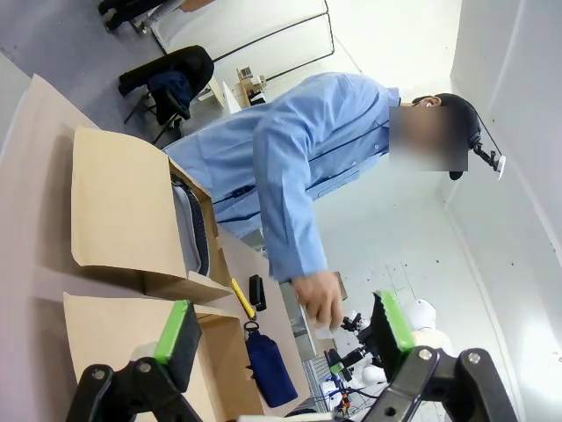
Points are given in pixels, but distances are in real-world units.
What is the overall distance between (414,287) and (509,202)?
1.584m

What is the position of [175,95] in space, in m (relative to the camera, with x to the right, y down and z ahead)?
(-0.702, -0.799, 1.941)

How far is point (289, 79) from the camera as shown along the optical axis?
3255 millimetres

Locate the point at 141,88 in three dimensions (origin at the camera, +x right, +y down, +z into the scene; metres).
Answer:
(-1.102, -1.010, 2.229)

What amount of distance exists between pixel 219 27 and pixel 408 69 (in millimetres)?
1992

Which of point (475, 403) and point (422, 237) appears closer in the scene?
point (475, 403)

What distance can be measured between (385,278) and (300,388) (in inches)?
118.73

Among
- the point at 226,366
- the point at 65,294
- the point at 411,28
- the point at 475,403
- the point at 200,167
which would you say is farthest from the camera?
the point at 411,28

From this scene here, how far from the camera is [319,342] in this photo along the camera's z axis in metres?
2.209

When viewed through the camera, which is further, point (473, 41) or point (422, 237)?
point (422, 237)

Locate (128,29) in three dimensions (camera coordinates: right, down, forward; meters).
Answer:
(-1.364, -1.669, 2.289)

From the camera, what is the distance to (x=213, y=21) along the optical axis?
2597 millimetres

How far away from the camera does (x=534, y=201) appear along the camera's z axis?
2.145 meters

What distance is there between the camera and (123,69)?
6.681ft

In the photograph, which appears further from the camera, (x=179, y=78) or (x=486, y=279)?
(x=486, y=279)

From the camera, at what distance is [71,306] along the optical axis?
0.892 feet

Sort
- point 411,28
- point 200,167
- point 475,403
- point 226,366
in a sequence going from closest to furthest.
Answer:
point 475,403, point 226,366, point 200,167, point 411,28

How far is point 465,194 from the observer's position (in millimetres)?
3426

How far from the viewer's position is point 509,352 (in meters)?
2.846

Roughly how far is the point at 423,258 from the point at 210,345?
3751 mm

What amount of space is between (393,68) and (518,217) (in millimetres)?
1971

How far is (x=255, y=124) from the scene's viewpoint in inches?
30.82

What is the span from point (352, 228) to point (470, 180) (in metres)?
1.667
